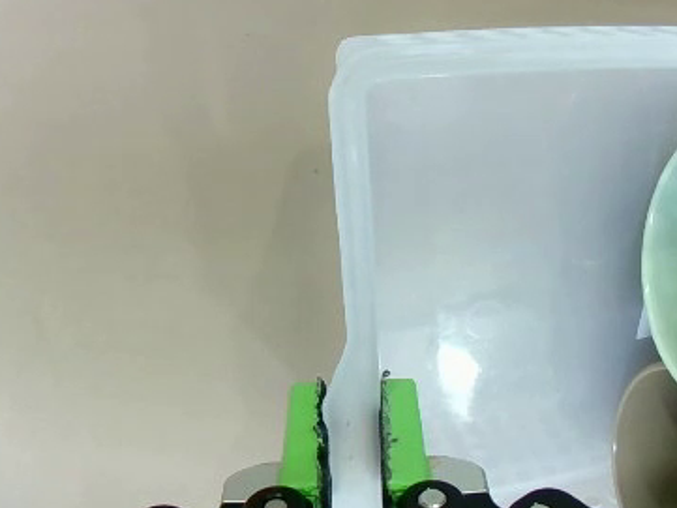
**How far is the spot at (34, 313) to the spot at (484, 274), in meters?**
Best guess: 0.167 m.

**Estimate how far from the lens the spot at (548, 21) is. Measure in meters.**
It's about 0.218 m away.

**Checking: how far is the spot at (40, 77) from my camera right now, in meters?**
Estimated at 0.206 m.

